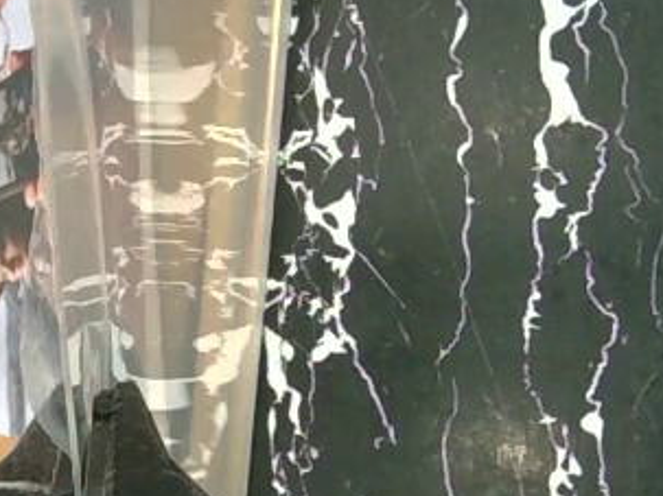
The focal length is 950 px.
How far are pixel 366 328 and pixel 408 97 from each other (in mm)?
87

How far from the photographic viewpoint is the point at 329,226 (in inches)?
15.03

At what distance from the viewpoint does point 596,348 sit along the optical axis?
30.4 centimetres

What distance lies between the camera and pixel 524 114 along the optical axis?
32.0cm

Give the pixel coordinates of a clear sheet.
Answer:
(156,84)

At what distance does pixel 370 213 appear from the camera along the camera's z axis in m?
0.366

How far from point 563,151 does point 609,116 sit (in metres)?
0.017

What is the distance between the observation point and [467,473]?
0.337m

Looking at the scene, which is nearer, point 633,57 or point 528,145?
point 633,57

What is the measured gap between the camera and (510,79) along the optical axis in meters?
0.324

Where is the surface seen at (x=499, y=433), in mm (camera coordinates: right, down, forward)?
(54, 62, 328)

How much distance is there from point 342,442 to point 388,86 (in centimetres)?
13.8

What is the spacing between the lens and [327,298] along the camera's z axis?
38.2 cm

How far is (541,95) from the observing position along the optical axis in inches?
12.46

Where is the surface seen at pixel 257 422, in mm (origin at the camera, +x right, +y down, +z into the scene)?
(-33, 76, 413)

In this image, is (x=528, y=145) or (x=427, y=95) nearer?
(x=528, y=145)
